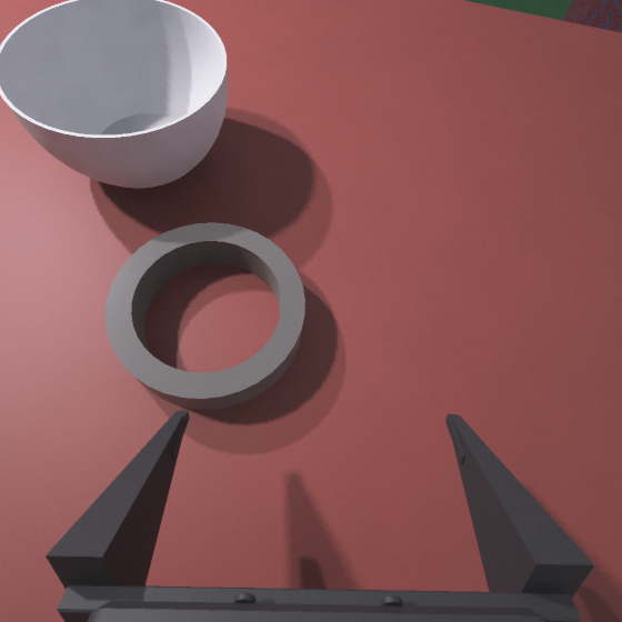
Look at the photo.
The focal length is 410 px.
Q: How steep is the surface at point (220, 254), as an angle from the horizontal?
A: 90 degrees
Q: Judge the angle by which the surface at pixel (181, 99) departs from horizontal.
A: 53 degrees
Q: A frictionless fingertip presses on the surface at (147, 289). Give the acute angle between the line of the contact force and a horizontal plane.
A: 0 degrees
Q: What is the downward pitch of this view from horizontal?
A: 64 degrees
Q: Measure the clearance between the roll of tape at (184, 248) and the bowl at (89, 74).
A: 34 mm
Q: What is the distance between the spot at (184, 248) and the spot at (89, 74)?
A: 149 mm
